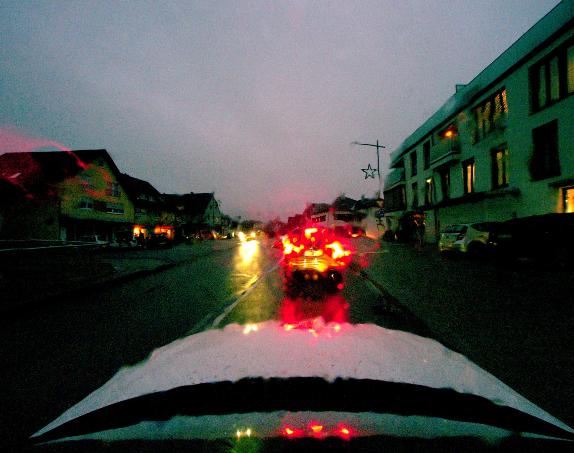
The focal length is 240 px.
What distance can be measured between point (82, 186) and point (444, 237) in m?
37.5

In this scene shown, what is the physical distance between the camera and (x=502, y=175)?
13000mm

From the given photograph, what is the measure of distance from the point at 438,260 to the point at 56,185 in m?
35.4

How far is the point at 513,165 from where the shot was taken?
12.5m

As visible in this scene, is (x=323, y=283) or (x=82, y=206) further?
(x=82, y=206)

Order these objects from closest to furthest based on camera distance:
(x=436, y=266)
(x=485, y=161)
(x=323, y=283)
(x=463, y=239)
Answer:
1. (x=323, y=283)
2. (x=436, y=266)
3. (x=463, y=239)
4. (x=485, y=161)

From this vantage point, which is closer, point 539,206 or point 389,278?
point 389,278

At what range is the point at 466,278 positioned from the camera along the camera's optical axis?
632cm

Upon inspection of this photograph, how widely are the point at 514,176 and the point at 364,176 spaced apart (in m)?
9.26

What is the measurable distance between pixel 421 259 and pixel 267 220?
14583mm

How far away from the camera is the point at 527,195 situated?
11793mm

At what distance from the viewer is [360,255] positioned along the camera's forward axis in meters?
12.6

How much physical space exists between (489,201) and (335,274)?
13124 millimetres

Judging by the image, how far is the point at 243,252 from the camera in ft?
55.6

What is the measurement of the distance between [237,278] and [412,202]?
2172cm

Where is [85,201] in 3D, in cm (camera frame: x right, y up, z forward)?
(-2436, 294, 3037)

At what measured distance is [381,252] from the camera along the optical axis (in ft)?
46.1

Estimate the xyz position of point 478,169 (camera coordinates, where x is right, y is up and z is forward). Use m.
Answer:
(12.07, 3.55, 14.99)

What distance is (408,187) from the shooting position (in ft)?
81.7

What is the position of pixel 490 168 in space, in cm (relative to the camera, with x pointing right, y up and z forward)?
(1210, 339, 1407)

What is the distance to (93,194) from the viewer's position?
31507 millimetres

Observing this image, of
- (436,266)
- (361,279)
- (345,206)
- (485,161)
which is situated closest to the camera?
(361,279)
